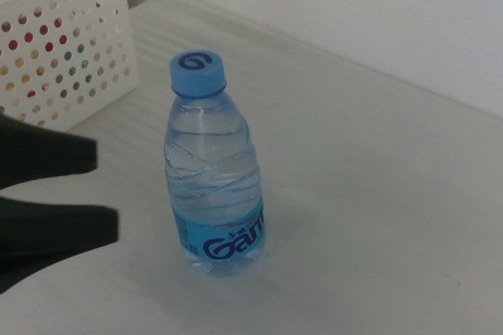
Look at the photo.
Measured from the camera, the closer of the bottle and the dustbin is the bottle.
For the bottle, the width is 0.059 meters.
